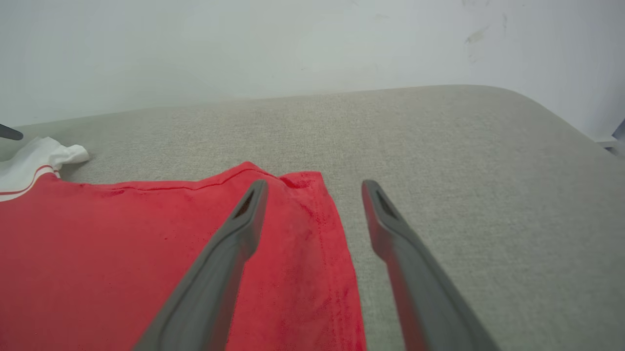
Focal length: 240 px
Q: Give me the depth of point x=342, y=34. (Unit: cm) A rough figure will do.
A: It's 48 cm away.
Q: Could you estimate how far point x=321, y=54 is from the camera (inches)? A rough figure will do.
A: Looks like 20 in.
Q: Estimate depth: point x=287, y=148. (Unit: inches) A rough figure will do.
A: About 10 in.
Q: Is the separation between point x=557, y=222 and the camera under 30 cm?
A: yes
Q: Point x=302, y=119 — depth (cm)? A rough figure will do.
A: 30 cm.
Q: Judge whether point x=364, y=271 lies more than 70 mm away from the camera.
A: yes
